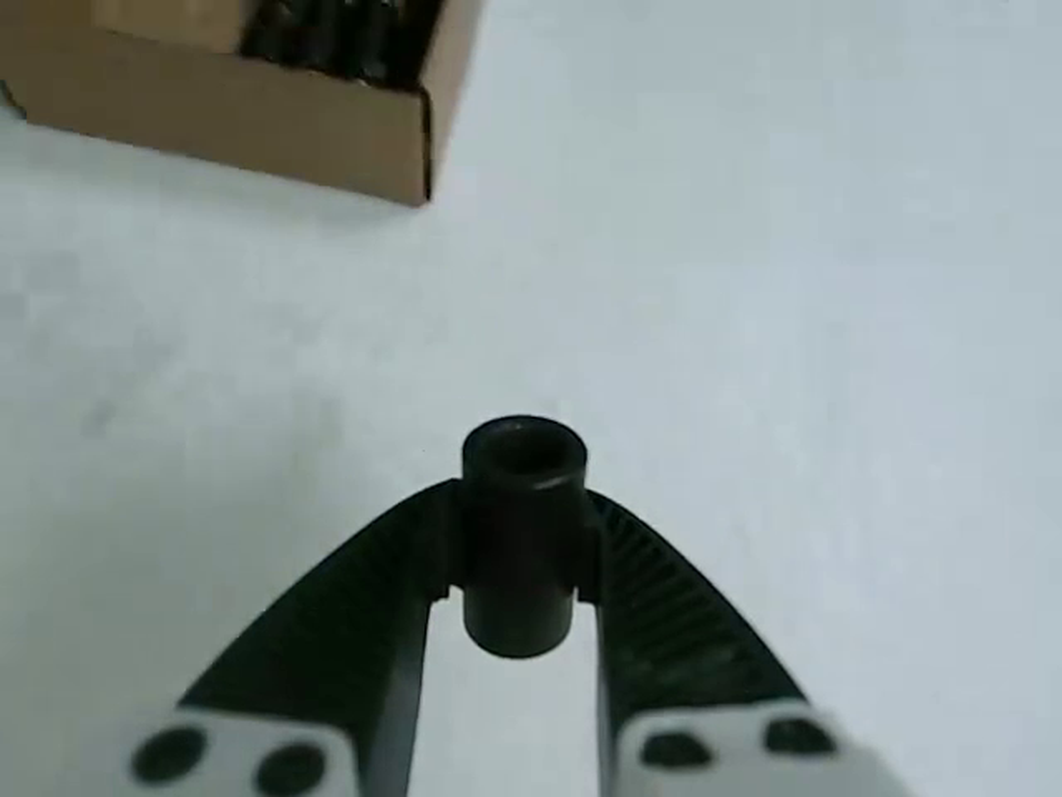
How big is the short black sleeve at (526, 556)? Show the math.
Physical size ≈ 4.3 cm
Endpoints: (526, 415), (526, 658)
Size in the image = 658 - 415 = 243 px
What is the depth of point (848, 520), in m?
0.253
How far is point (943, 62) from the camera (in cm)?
36.6
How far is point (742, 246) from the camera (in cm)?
29.7
